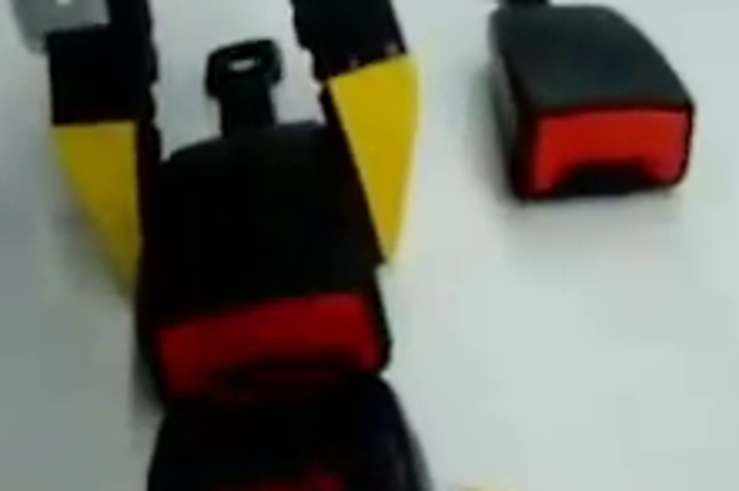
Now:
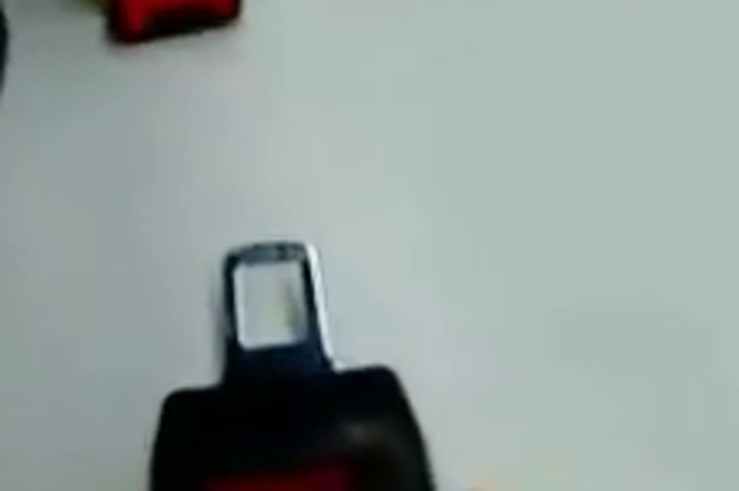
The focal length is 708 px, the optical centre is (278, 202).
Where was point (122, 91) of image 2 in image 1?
[578, 301]
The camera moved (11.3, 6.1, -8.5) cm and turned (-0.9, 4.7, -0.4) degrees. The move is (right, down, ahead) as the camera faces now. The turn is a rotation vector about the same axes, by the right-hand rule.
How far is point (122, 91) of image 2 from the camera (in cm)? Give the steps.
Match in image 1: (578, 301)
Lens distortion: too large to triangulate
Estimated depth ≈ 24.6 cm
